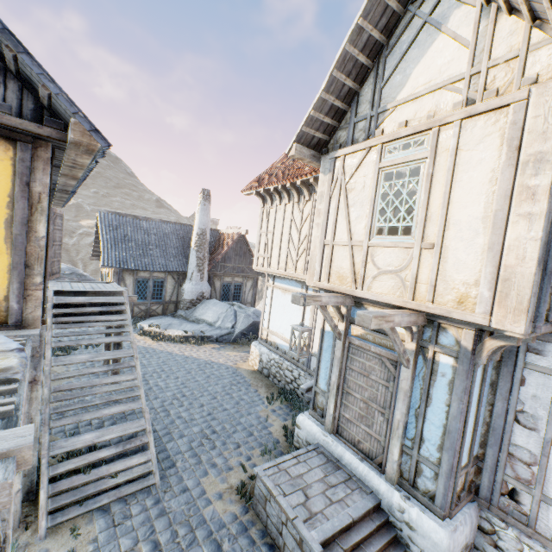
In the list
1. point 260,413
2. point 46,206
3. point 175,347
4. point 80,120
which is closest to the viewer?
point 80,120

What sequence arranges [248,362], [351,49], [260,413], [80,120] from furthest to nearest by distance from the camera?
[248,362]
[260,413]
[351,49]
[80,120]

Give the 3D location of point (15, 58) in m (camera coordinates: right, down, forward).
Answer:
(-3.14, -2.63, 3.33)

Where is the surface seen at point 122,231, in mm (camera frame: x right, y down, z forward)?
(-8881, -2562, 15922)

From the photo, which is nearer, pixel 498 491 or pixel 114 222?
pixel 498 491

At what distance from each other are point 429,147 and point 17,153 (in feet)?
20.3

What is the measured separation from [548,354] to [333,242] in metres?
3.81

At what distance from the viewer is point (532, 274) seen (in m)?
3.31

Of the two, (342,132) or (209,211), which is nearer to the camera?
(342,132)

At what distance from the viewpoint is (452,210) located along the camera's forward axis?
4.07m

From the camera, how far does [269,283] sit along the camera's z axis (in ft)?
36.2

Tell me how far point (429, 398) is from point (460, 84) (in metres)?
4.92

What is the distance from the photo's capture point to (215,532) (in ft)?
14.8

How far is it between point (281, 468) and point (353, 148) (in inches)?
249

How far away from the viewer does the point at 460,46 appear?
431 cm

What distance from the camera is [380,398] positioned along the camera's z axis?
197 inches

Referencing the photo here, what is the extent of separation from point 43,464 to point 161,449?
2160 millimetres

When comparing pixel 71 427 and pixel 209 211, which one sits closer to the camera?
pixel 71 427

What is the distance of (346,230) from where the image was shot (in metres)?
5.70

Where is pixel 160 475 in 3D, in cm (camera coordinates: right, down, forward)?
(-229, 398, 550)

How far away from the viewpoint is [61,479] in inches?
199

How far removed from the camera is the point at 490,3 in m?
4.01

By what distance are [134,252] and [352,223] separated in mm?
13863
